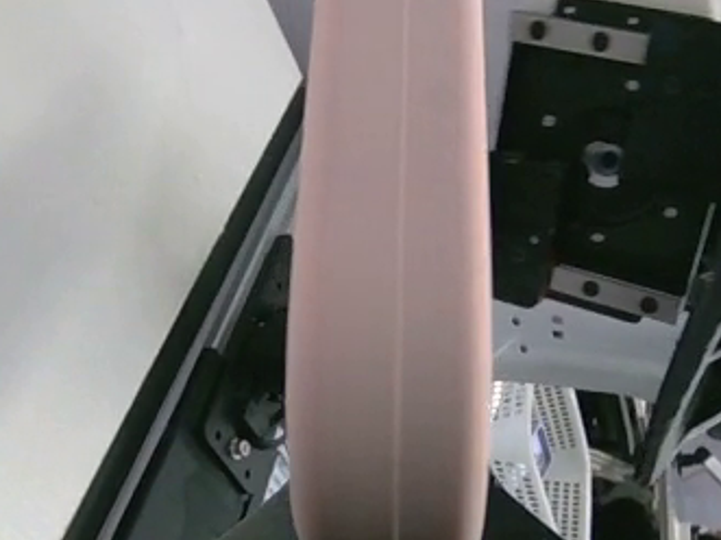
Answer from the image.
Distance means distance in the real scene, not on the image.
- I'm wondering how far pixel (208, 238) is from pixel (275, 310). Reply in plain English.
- Straight line: 7.4 cm.
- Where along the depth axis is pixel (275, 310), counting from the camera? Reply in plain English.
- 61.2 cm, roughly.
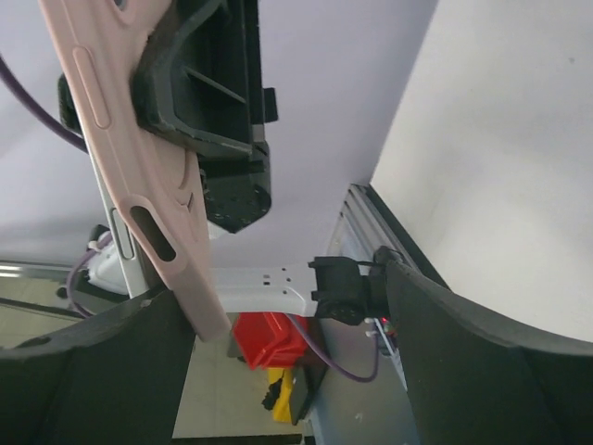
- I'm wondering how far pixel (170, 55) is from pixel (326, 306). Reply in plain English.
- Straight line: 40.5 cm.
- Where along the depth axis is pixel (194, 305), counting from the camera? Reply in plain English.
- 11.2 cm, roughly.
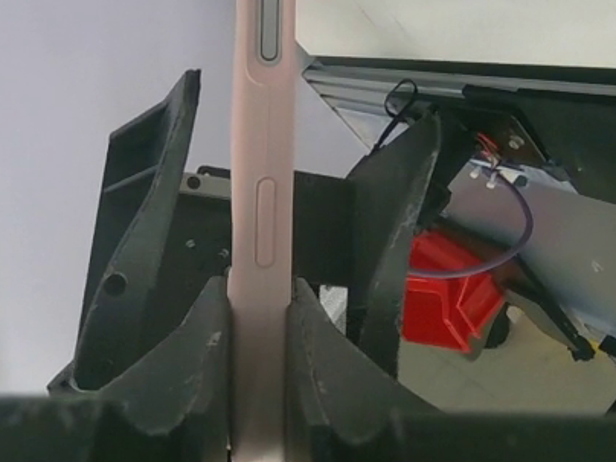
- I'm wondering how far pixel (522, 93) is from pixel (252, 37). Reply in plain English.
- Straight line: 42.1 cm.
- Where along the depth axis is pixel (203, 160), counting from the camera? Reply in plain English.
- 80.5 cm, roughly.
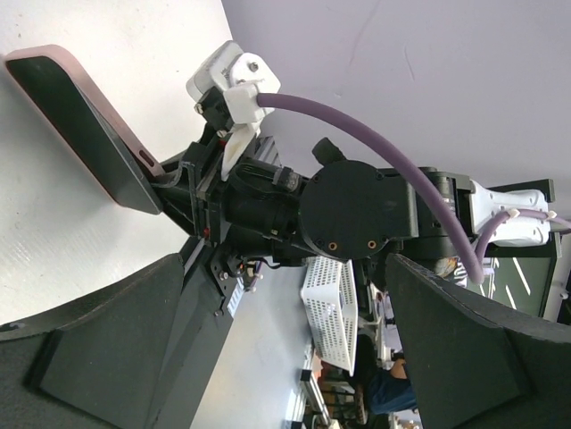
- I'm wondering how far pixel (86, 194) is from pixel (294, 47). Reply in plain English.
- Straight line: 50.6 cm.
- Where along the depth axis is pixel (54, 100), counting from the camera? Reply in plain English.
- 24.6 cm, roughly.
